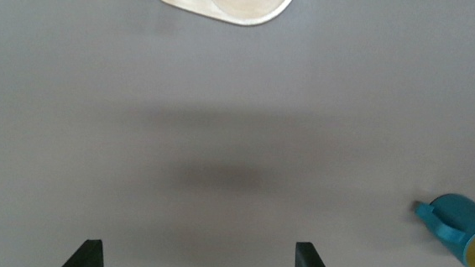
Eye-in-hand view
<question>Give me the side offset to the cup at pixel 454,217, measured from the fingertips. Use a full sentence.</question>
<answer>The left/right displacement of the cup at pixel 454,217 relative to the tool tip is 12.9 in to the right.</answer>
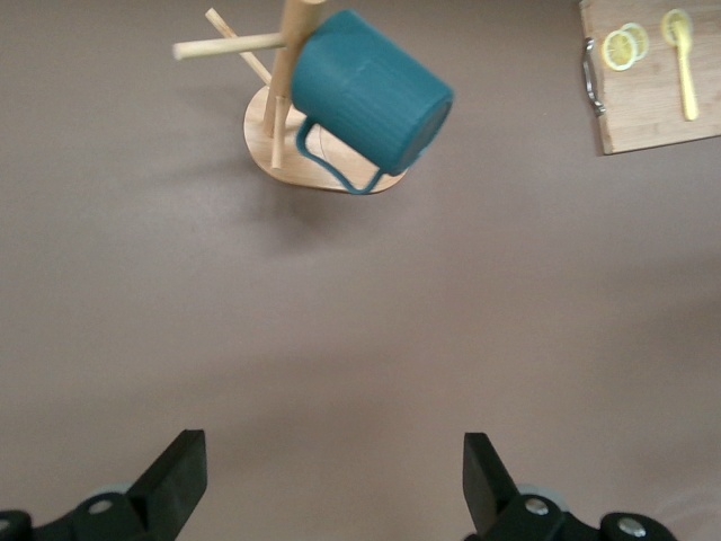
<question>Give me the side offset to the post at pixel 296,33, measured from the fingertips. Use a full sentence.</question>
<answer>The left/right displacement of the post at pixel 296,33 relative to the tool tip is 1.4 in to the left.</answer>
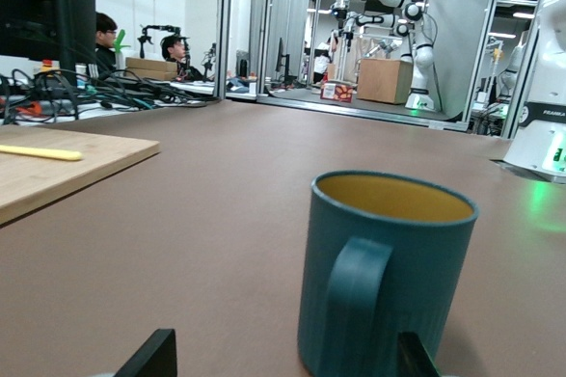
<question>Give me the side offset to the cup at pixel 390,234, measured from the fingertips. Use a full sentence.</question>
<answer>The left/right displacement of the cup at pixel 390,234 relative to the tool tip is 1.6 in to the right.</answer>
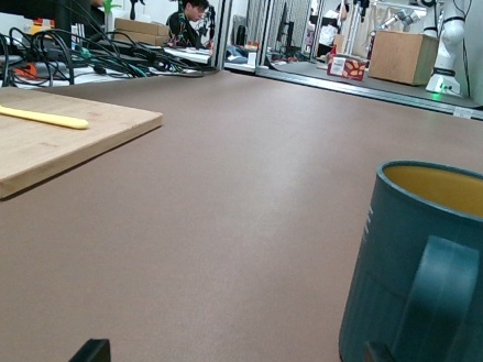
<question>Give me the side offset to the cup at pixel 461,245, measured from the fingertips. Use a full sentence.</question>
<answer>The left/right displacement of the cup at pixel 461,245 relative to the tool tip is 3.2 in to the right.</answer>
